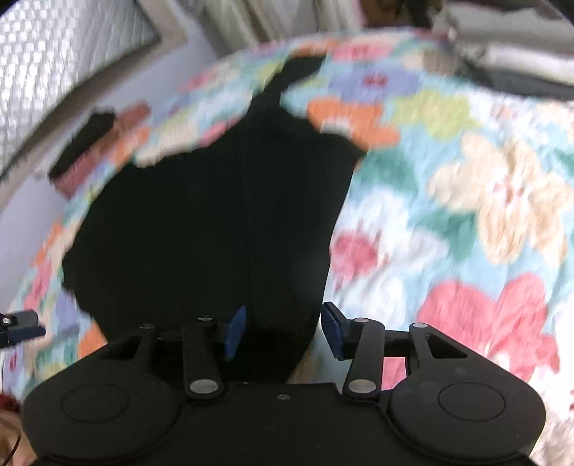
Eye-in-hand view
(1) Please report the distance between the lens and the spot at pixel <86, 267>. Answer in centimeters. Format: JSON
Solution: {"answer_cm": 34.4}
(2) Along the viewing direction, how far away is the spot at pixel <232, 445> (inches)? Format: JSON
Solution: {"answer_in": 1.5}
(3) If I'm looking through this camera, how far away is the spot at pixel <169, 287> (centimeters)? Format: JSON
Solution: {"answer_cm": 25.4}
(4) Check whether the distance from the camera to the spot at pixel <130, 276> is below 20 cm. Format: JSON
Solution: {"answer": false}
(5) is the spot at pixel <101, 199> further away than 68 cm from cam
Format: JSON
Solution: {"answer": false}
